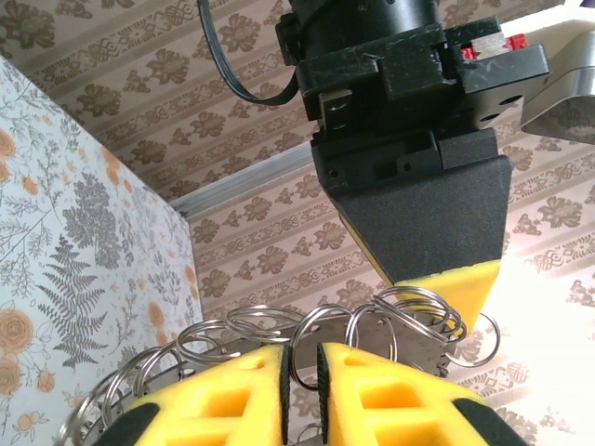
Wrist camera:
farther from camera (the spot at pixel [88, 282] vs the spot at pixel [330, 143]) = spot at pixel [88, 282]
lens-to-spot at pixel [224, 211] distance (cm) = 88
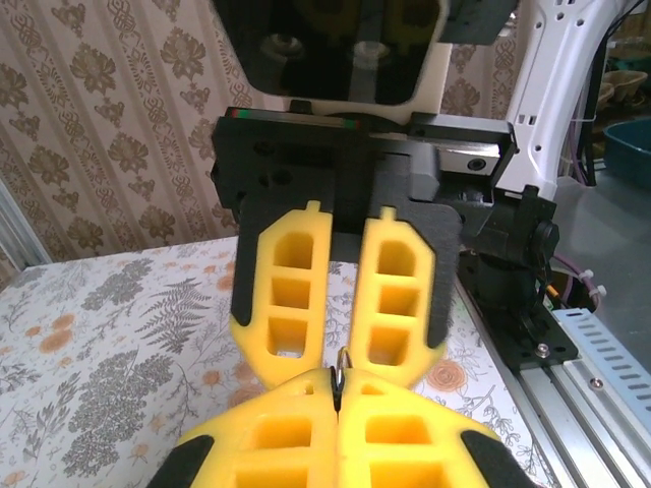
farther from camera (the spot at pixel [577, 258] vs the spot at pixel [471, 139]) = spot at pixel [577, 258]
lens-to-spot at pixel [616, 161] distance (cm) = 67
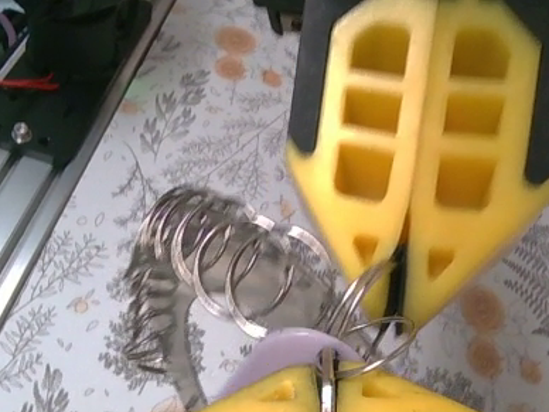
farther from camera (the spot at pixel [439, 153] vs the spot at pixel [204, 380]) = spot at pixel [204, 380]
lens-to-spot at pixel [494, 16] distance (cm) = 10
